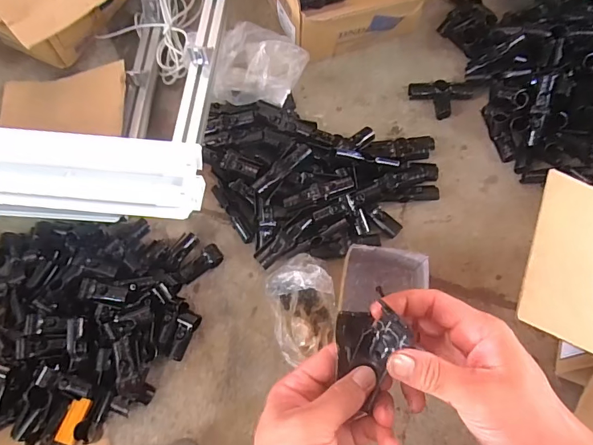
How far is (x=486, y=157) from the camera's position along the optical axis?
873 mm

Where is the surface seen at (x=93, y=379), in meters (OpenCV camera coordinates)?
(-0.325, 0.251, 0.667)

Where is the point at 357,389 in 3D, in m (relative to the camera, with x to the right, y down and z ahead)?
(0.045, 0.125, 0.311)

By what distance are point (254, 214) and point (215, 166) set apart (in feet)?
0.433

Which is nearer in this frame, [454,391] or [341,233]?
[454,391]

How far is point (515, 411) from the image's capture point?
0.263m

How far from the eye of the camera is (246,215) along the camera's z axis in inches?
31.38

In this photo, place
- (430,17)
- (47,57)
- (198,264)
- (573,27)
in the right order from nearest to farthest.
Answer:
(198,264)
(573,27)
(47,57)
(430,17)

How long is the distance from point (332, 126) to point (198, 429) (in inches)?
25.28

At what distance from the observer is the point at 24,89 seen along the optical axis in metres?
0.910

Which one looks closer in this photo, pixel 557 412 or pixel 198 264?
pixel 557 412

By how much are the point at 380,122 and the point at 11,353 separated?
0.815m

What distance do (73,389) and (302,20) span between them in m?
0.819

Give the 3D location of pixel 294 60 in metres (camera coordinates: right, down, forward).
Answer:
(-0.004, -0.337, 0.866)

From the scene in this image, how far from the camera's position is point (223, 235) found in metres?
0.809

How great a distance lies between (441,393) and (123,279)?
60.1cm

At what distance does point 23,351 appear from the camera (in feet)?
2.177

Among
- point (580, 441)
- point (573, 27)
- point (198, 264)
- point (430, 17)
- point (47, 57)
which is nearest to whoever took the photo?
point (580, 441)

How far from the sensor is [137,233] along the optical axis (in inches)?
30.74

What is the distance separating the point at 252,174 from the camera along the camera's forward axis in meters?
0.804

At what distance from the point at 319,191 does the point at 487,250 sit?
1.108 ft

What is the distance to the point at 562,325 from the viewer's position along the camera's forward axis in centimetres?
57.1

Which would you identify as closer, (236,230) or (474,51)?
(236,230)
